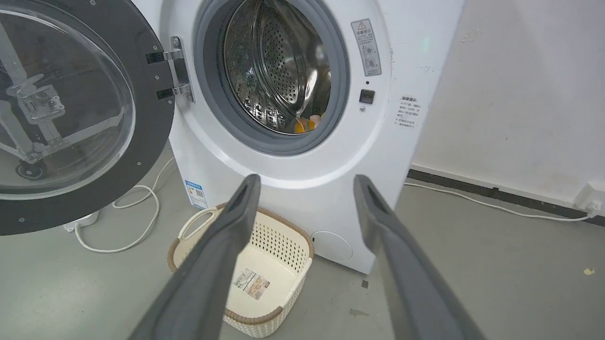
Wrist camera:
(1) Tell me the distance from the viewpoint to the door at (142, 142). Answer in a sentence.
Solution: The distance between the lens and the door at (142, 142) is 48.9 centimeters.
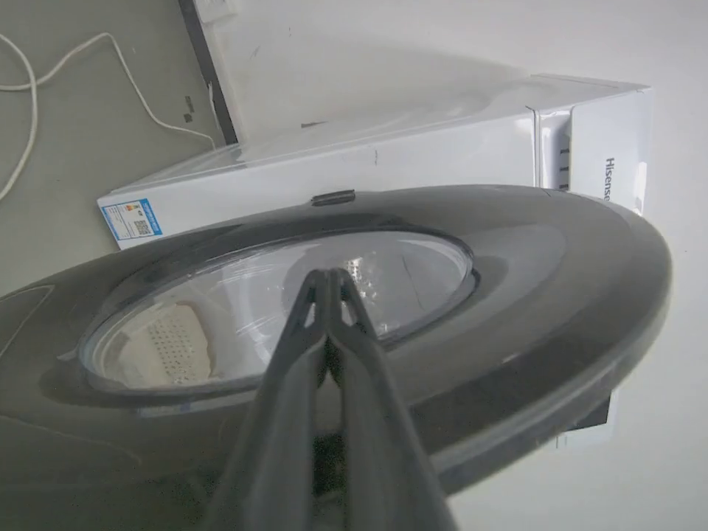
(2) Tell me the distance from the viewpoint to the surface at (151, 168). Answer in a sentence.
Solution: The distance between the lens and the surface at (151, 168) is 75.6 centimeters.
